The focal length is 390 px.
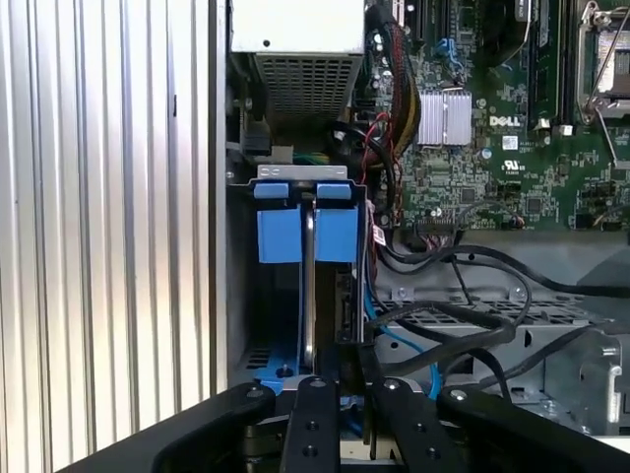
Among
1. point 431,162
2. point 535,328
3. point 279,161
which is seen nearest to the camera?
point 279,161

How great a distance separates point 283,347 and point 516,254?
22.4cm

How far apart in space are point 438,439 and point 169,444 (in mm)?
56

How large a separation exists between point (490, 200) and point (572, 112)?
0.096 meters

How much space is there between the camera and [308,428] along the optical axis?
86 millimetres

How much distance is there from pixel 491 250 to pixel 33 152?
0.409 m

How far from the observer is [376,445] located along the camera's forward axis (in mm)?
98

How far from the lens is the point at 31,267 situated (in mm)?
341

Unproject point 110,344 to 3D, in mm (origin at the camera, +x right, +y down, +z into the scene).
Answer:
(-181, 91, 345)

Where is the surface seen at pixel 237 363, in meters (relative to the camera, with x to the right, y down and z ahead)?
(-0.044, 0.070, 0.225)

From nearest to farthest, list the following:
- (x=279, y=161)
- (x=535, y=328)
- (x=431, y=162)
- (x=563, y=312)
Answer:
(x=279, y=161), (x=535, y=328), (x=563, y=312), (x=431, y=162)

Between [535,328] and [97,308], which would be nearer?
[535,328]

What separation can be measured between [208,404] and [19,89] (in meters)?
0.374

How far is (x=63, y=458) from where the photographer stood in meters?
0.345

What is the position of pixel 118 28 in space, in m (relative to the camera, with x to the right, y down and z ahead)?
(-0.171, -0.187, 0.337)

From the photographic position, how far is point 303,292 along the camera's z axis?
204mm

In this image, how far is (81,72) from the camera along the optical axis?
336 mm

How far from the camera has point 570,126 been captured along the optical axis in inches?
12.30

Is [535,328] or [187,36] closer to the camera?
[535,328]

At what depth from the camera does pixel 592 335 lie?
0.701 ft

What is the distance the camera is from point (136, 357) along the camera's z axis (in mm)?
346

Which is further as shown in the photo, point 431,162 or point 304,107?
point 431,162

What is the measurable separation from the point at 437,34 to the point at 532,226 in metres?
0.182
